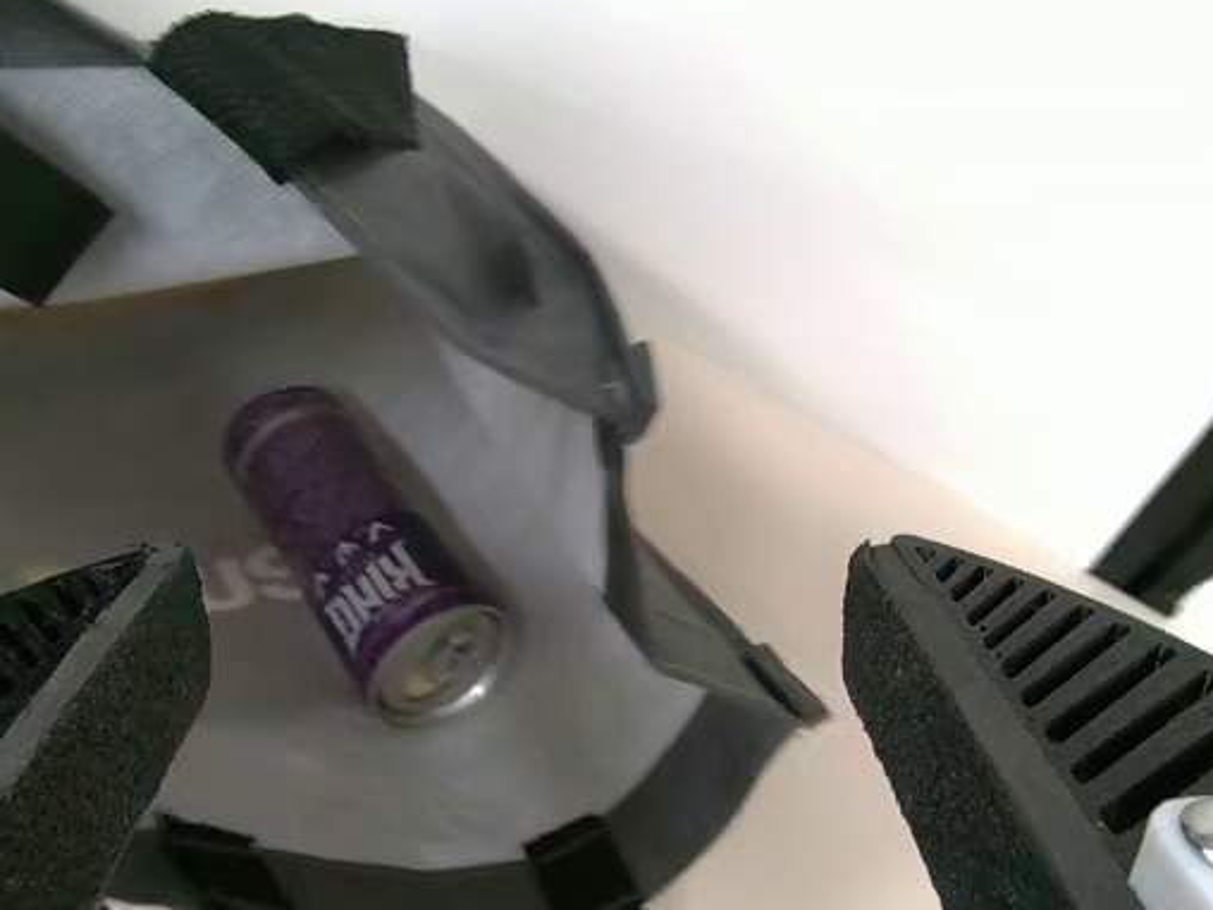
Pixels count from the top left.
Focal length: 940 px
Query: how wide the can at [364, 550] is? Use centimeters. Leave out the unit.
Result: 5.1
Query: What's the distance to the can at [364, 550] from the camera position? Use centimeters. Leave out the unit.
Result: 33.2
